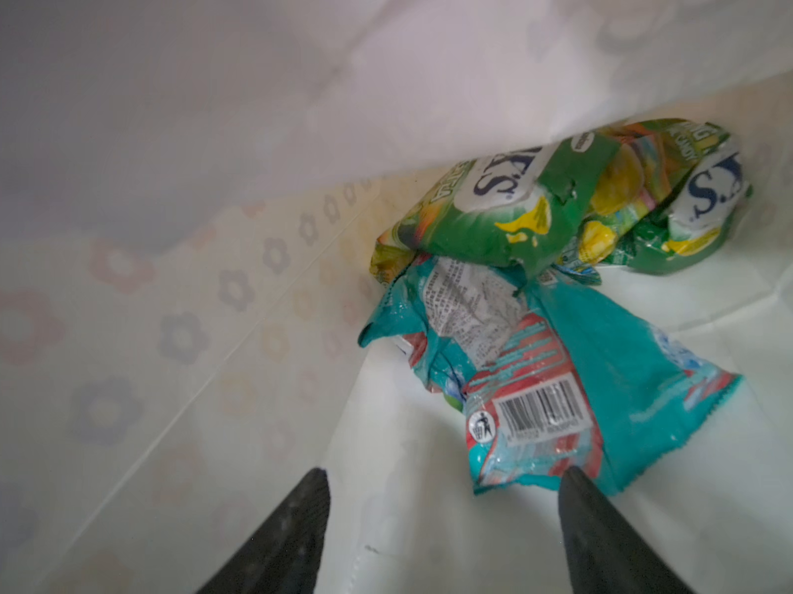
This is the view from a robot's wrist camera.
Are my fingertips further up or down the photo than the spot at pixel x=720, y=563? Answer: Up.
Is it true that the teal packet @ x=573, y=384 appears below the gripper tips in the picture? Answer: No.
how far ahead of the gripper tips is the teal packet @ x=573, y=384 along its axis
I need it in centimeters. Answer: Approximately 4.6cm.
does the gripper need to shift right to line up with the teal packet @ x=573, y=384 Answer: Yes.
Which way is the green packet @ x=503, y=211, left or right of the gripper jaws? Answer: Right.
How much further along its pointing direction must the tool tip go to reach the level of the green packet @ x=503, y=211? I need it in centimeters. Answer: Approximately 9.4cm.
